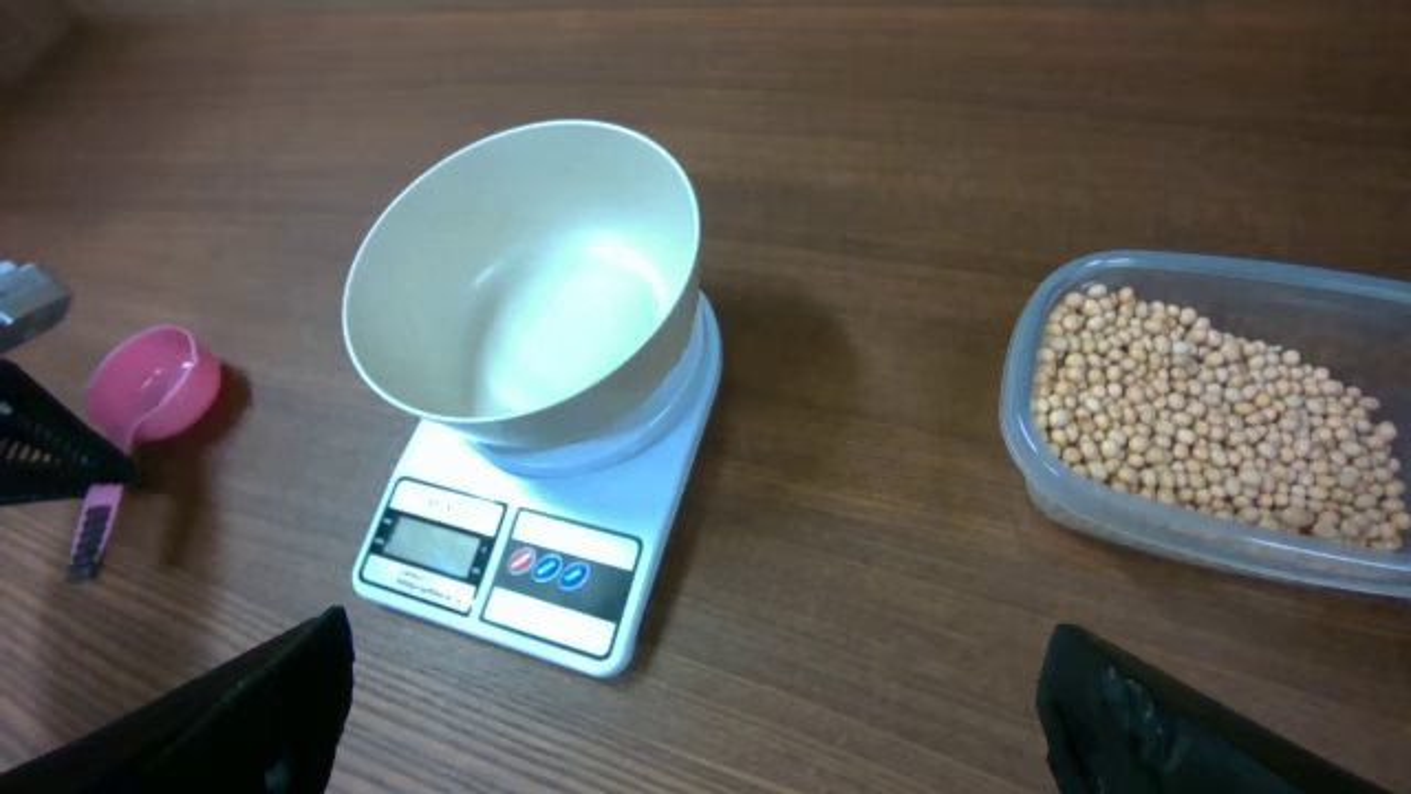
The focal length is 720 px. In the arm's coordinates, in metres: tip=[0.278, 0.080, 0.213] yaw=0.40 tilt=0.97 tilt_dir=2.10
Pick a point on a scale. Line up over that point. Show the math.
Scale: pixel (516, 537)
Going straight down, the gripper lands at: (804, 761)
Gap right in the image ~ -0.128 m
Gap up in the image ~ 0.095 m
Image right, in the arm's axes = (cos(yaw), sin(yaw)) = (cos(0.40), sin(0.40)) = (0.921, 0.389)
Image up, in the arm's axes = (-sin(yaw), cos(yaw)) = (-0.389, 0.921)
Move = gap right * image right + gap up * image up = -0.128 * (0.921, 0.389) + 0.095 * (-0.389, 0.921) = (-0.155, 0.038) m
New position = tip + move = (0.278, 0.080) + (-0.155, 0.038) = (0.123, 0.118) m
Distance to move = sqrt((-0.155)**2 + 0.038**2) = 0.160 m
Lined up already (within 0.02 m)? 0.160 >= 0.02, so no
